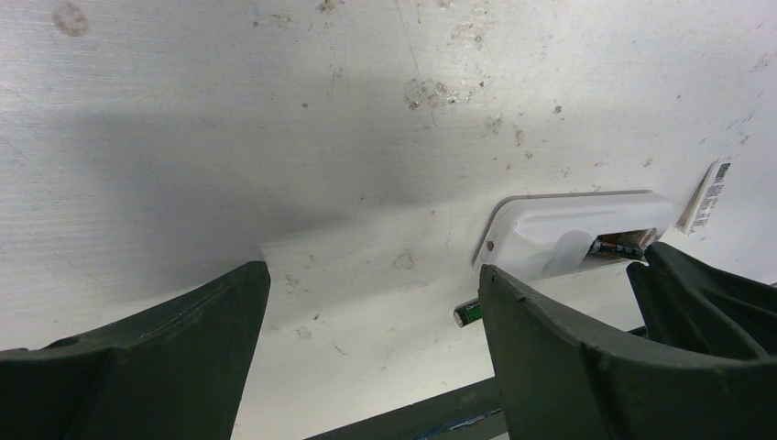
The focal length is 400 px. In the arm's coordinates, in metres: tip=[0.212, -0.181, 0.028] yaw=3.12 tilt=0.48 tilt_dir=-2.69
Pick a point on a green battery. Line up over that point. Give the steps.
Green battery: pixel (467, 312)
Going straight down, the gripper lands at: (352, 235)
Error right in the image ≈ 0.065 m
Error up in the image ≈ -0.077 m
Image right, in the arm's axes = (cos(yaw), sin(yaw)) = (cos(3.12), sin(3.12)) = (-1.000, 0.022)
Image up, in the arm's axes = (-sin(yaw), cos(yaw)) = (-0.022, -1.000)
Move = error right × image right + error up × image up = 0.065 × (-1.000, 0.022) + (-0.077) × (-0.022, -1.000) = (-0.063, 0.078) m
Target = tip + move = (0.212, -0.181) + (-0.063, 0.078) = (0.149, -0.103) m
Length of the move = √((-0.063)² + 0.078²) = 0.100 m
Lined up before the move (within 0.02 m)? 0.100 ≥ 0.02, so no
